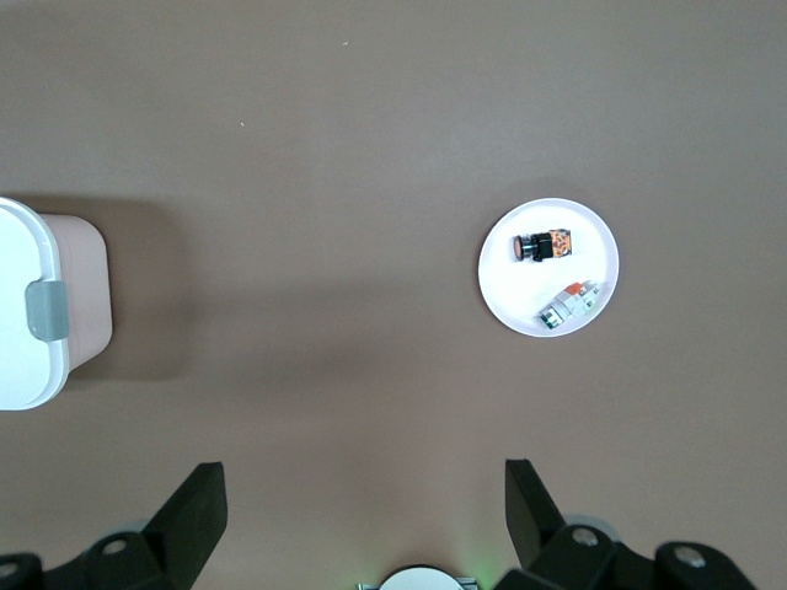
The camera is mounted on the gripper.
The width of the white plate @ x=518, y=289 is 18 cm.
